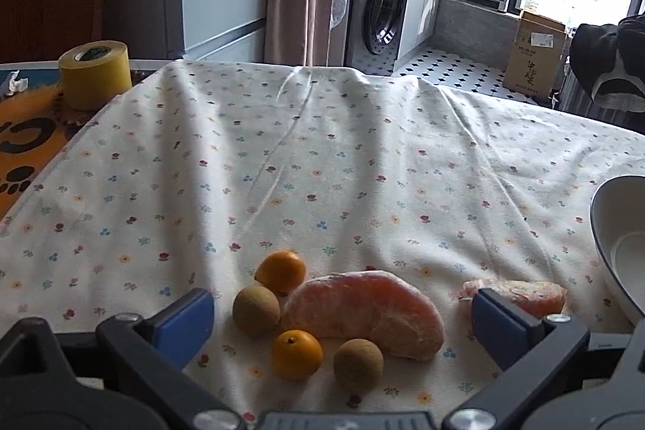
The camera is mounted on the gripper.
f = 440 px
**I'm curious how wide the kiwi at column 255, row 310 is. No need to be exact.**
26 mm

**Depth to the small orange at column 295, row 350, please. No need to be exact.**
204 mm

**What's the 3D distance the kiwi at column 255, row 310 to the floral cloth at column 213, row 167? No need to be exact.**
144 mm

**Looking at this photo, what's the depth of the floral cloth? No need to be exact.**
327 mm

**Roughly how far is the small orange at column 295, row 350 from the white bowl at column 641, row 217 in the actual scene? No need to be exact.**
319 mm

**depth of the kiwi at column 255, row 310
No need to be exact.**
220 mm

